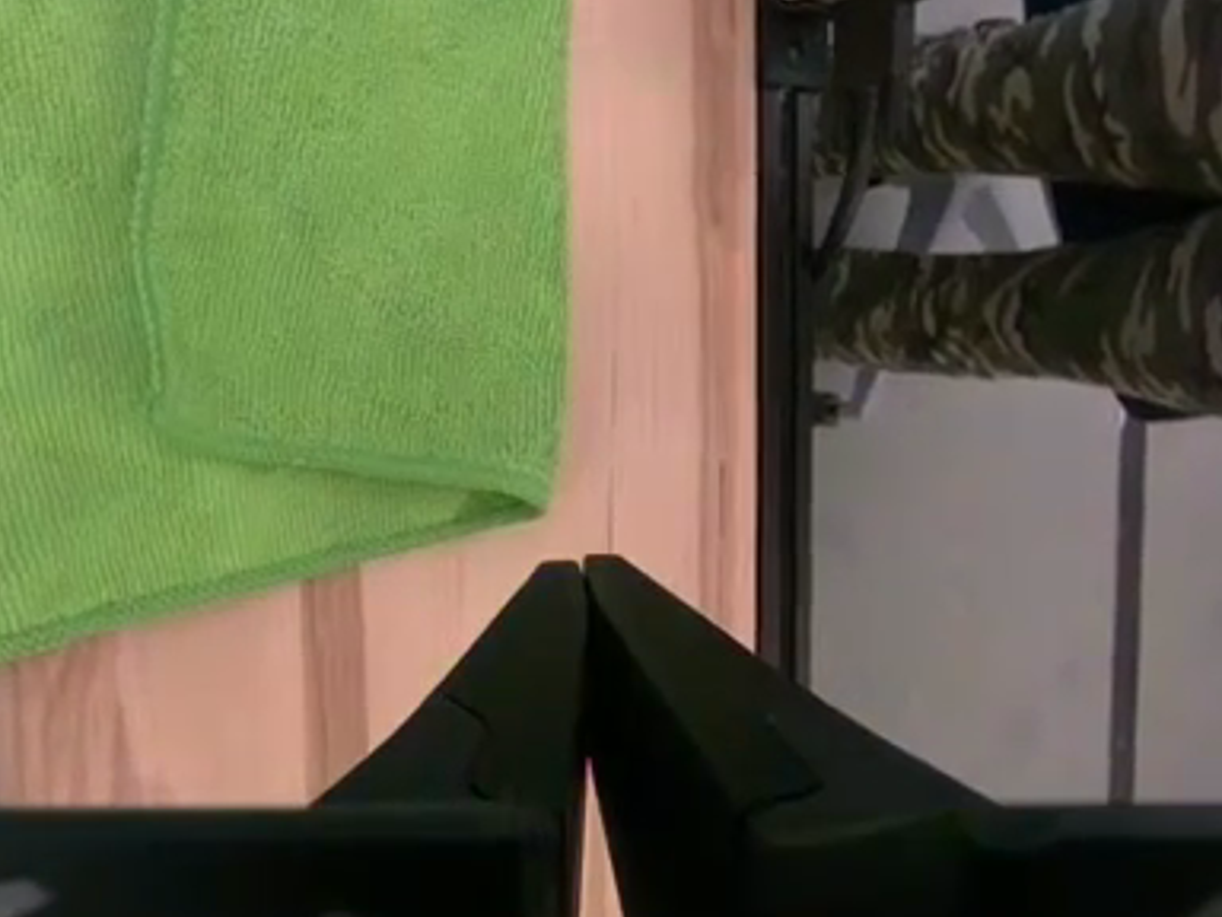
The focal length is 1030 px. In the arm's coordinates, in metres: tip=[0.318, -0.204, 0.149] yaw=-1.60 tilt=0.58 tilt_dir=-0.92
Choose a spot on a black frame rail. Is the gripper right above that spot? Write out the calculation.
Black frame rail: pixel (781, 319)
Going straight down, the gripper lands at: (234, 508)
Gap right in the image ≈ 0.166 m
Gap up in the image ≈ 0.052 m
Image right, in the arm's axes = (cos(yaw), sin(yaw)) = (cos(-1.60), sin(-1.60)) = (-0.029, -1.000)
Image up, in the arm's axes = (-sin(yaw), cos(yaw)) = (1.000, -0.029)
Move = gap right * image right + gap up * image up = 0.166 * (-0.029, -1.000) + 0.052 * (1.000, -0.029) = (0.047, -0.168) m
Goal = tip + move = (0.318, -0.204) + (0.047, -0.168) = (0.365, -0.372) m
Distance to move = sqrt(0.047^2 + (-0.168)^2) = 0.174 m
Lined up (within 0.02 m)? 0.174 >= 0.02, so no
